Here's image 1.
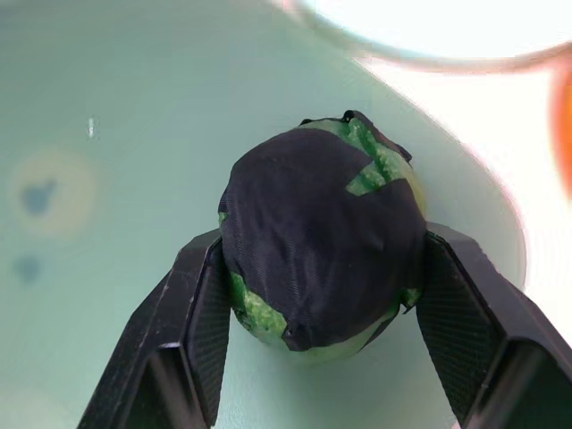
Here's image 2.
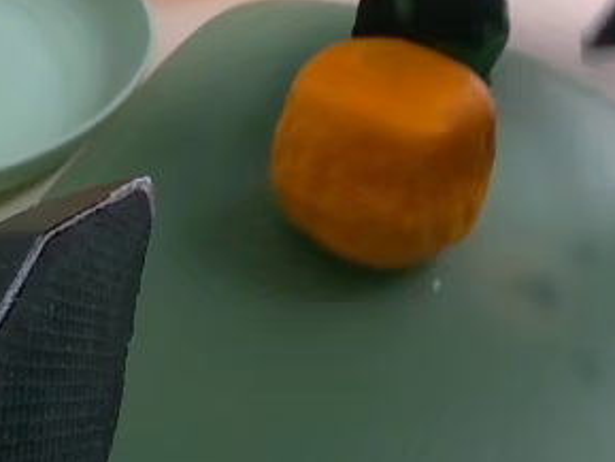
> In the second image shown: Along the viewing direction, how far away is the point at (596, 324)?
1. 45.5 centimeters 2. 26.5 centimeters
2
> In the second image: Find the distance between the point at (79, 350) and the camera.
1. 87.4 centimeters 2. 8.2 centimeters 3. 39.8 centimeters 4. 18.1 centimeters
2
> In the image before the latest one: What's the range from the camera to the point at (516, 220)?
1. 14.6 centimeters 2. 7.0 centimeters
1
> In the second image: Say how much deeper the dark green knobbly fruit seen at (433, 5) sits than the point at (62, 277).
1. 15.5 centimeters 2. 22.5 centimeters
2
